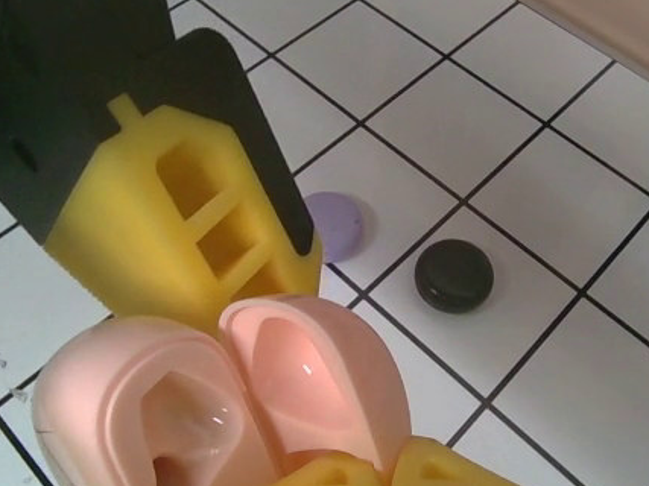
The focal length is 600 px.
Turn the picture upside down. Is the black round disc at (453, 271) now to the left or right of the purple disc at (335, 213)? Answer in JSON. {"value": "left"}
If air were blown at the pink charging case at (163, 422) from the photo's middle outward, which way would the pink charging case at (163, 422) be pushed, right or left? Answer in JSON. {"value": "left"}
